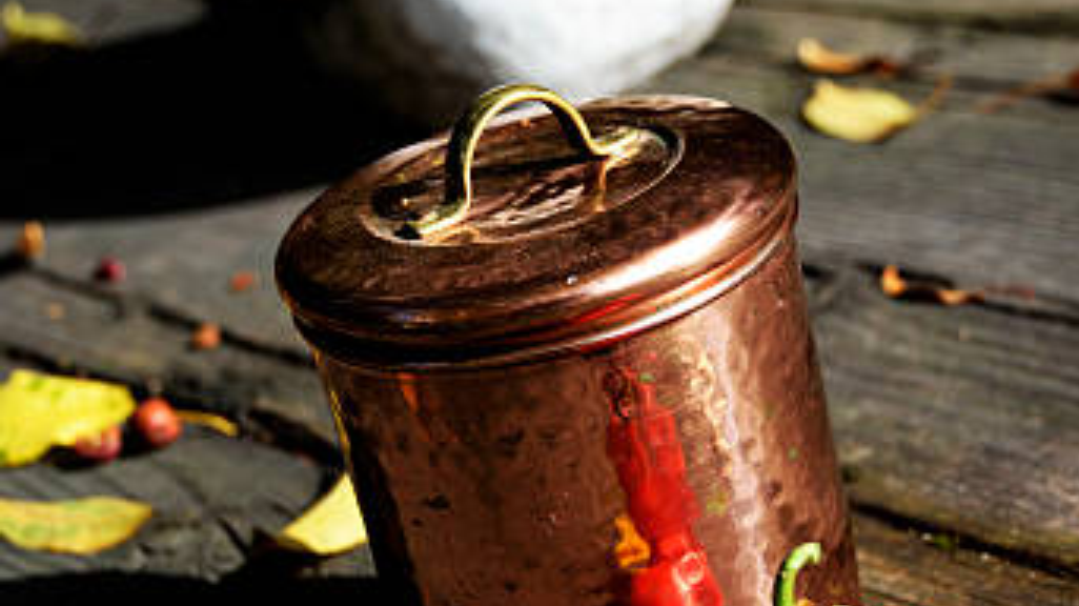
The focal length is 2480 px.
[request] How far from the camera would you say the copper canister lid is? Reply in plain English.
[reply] Seen from the camera, the copper canister lid lies at a depth of 19 inches.
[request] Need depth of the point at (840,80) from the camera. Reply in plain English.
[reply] Looking through the camera, the point at (840,80) is about 34 inches away.
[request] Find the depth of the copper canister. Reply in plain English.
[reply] From the viewpoint of this photo, the copper canister is 19 inches away.
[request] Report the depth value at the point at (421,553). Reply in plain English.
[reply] From where the picture was taken, the point at (421,553) is about 20 inches away.
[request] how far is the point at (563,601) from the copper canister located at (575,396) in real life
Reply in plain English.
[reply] The vector from the copper canister located at (575,396) to the point at (563,601) has a length of 2 inches.
